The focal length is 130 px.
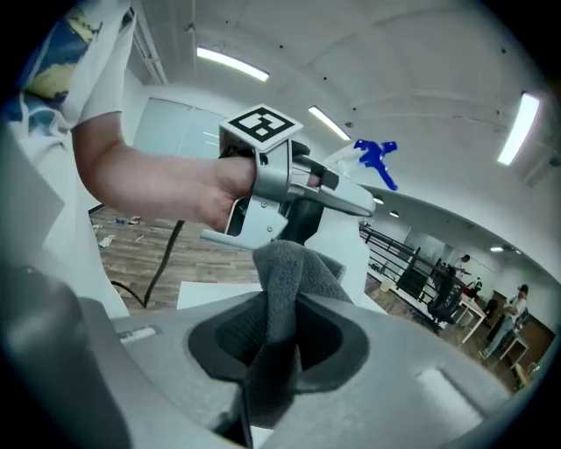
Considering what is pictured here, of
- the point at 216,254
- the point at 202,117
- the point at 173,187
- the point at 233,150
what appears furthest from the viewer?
the point at 202,117

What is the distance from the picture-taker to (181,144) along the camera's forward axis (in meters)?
2.119

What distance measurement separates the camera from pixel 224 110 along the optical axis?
7.361 feet

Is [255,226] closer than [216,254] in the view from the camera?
Yes

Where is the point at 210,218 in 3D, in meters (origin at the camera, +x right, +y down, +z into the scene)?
(-0.065, -0.006, 0.112)

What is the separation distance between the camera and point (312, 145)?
11.651 feet

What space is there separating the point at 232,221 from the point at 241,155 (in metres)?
0.064

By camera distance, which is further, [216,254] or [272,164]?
[216,254]

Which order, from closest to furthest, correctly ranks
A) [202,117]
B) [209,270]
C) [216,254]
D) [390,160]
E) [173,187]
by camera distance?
1. [173,187]
2. [209,270]
3. [216,254]
4. [202,117]
5. [390,160]

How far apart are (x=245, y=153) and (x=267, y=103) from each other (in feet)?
12.472

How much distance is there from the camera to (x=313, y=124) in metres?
3.225

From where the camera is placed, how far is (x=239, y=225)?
0.113 metres

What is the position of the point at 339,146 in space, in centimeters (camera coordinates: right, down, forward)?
(195.7, -267.1, 393.2)

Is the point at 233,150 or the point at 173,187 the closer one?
the point at 173,187

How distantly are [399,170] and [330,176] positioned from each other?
12.721 feet

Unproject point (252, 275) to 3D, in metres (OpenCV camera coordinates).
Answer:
(-0.394, 0.660, 1.628)

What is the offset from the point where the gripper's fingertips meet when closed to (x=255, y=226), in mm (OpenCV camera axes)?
(-16, -52, 4)

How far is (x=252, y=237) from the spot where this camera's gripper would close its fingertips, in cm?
4.6

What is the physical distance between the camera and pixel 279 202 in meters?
0.117

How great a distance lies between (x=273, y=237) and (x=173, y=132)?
137.12 inches

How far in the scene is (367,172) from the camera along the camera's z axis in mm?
3200

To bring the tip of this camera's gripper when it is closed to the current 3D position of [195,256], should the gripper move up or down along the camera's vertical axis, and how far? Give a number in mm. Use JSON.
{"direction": "down", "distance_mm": 362}

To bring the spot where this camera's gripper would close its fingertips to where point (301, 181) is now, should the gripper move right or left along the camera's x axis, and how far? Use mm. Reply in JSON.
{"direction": "right", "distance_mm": 25}

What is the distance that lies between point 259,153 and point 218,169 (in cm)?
3.8

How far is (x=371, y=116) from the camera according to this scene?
2226mm

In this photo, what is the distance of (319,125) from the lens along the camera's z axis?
331.7 cm

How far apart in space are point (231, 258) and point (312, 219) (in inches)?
75.30
